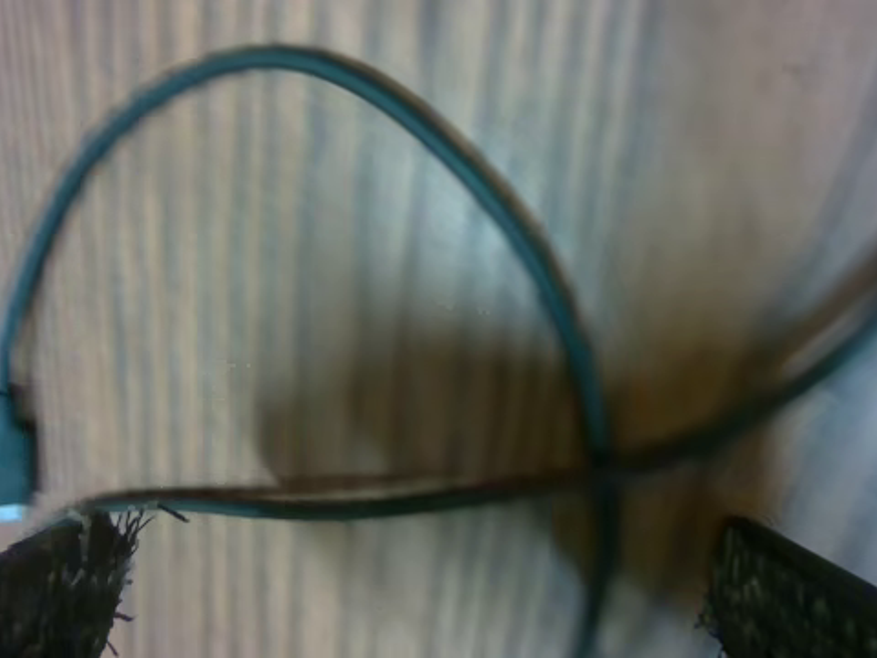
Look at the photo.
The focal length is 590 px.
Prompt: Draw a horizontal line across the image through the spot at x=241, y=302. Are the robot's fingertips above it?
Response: no

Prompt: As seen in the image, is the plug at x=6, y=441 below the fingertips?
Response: no

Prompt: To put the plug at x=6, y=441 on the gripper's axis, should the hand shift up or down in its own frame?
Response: down

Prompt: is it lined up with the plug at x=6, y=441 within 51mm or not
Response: no

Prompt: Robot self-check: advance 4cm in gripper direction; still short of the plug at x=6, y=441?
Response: yes

